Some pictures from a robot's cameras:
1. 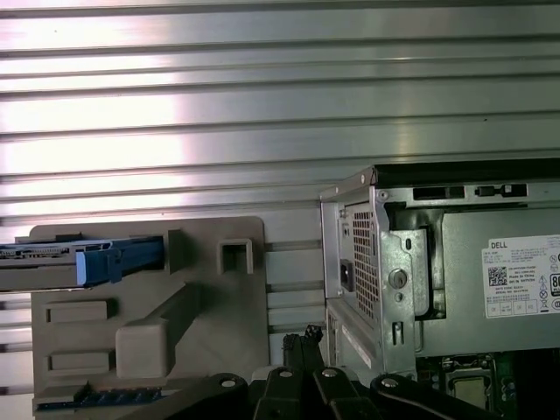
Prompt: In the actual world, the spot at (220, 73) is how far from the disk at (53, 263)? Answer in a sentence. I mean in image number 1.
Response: The estimated distance from the disk at (53, 263) to the spot at (220, 73) is 9.3 inches.

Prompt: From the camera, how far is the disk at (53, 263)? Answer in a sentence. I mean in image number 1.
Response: The z-distance from the camera to the disk at (53, 263) is 7.0 inches.

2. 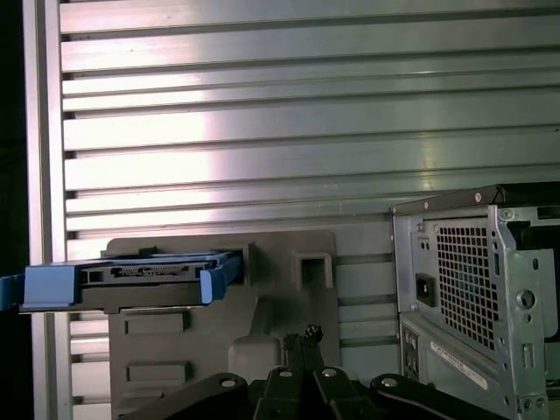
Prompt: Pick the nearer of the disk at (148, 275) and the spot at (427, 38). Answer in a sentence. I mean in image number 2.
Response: Between the spot at (427, 38) and the disk at (148, 275), the nearer to the camera turns out to be the disk at (148, 275).

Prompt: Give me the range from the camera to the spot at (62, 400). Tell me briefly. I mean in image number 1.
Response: The spot at (62, 400) is at a depth of 11.6 inches.

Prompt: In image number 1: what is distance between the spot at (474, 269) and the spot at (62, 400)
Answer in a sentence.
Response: distance from the spot at (474, 269) to the spot at (62, 400) is roughly 13.3 inches

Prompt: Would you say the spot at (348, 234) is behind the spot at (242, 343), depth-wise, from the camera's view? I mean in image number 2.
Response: Yes.

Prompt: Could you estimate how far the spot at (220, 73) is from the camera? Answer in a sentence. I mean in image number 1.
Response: The distance between the lens and the spot at (220, 73) is 13.3 inches.

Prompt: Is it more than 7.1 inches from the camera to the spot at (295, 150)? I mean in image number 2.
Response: Yes.

